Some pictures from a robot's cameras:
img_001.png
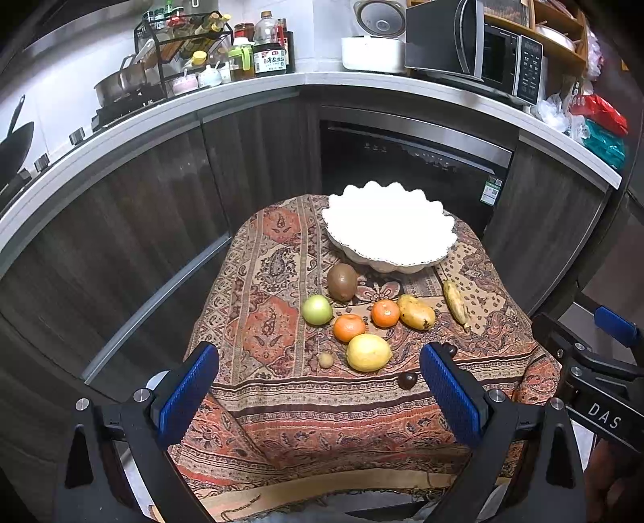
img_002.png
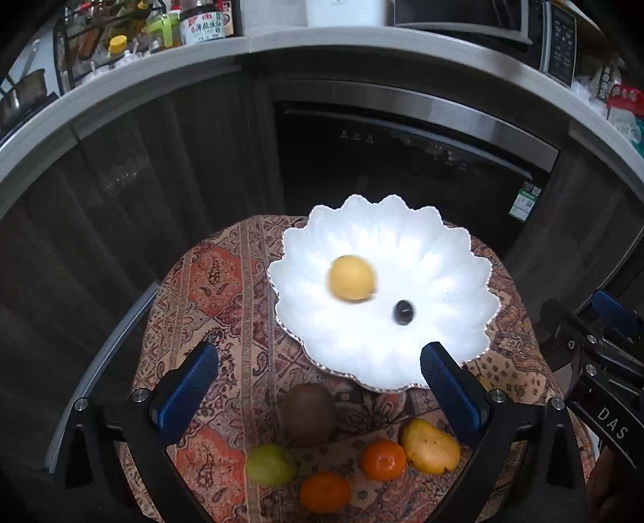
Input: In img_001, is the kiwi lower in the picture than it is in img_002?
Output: No
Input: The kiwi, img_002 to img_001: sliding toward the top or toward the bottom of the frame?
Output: Toward the top
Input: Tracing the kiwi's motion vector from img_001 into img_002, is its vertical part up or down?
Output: Down
